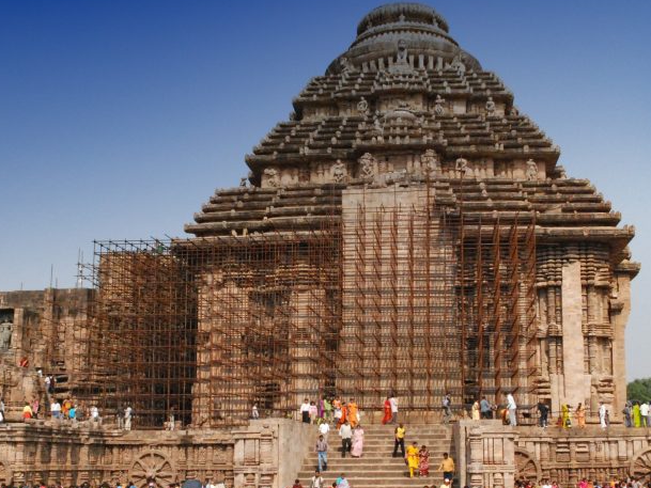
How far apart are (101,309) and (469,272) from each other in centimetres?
1563

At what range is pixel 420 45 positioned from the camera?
51.4 m

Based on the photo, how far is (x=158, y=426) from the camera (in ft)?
118

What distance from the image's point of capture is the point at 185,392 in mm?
37172

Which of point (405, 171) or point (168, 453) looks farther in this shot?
point (405, 171)

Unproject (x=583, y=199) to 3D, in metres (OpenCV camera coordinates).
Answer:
(10.24, -1.78, 36.32)

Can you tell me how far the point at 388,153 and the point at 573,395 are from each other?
12.6 meters

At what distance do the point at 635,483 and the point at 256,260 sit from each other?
16382 mm

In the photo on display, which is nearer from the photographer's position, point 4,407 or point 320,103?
point 4,407

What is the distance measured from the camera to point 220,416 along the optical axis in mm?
34018

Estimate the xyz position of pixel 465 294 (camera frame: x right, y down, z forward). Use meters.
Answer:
(5.30, 1.90, 34.51)

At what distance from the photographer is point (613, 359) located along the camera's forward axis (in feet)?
120

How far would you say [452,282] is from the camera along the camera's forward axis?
33.4m

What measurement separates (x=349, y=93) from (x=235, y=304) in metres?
14.8

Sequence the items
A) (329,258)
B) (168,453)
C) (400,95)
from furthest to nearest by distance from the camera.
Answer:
(400,95) → (329,258) → (168,453)

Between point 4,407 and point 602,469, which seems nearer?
point 602,469

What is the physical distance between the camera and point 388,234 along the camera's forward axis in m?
34.6

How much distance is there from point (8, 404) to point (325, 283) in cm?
1264

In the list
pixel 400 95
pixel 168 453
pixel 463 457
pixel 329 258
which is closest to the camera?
pixel 463 457

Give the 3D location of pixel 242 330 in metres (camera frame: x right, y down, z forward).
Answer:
(-3.19, 3.32, 34.98)

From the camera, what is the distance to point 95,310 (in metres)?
41.0

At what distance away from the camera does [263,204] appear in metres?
37.9

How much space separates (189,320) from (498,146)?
1552cm
